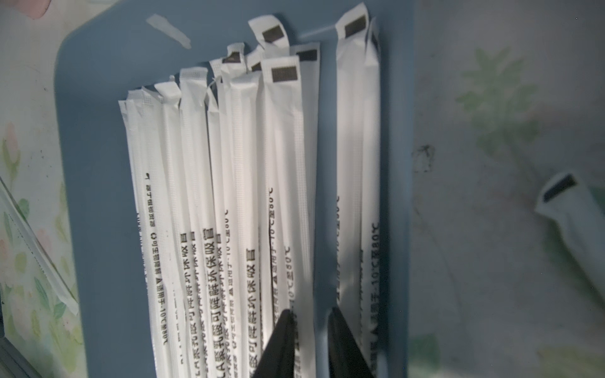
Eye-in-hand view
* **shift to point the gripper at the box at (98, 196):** left 13.2 centimetres and up 2.7 centimetres
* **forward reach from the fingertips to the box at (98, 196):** 5.6 centimetres
